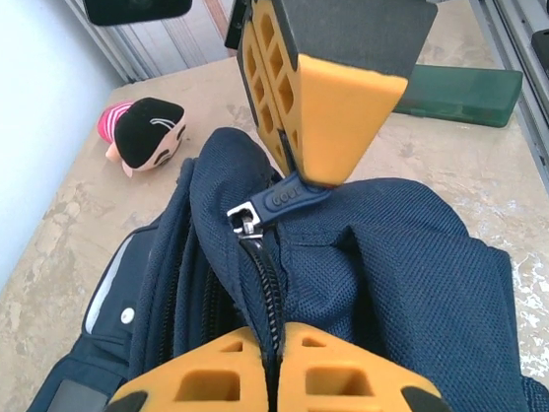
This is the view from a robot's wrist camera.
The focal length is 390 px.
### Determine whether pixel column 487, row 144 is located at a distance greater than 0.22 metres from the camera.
yes

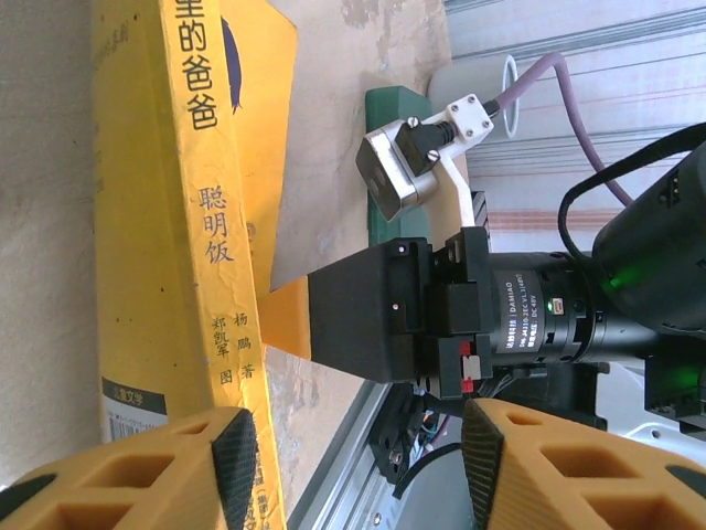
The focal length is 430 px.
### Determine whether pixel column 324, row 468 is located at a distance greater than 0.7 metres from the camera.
no

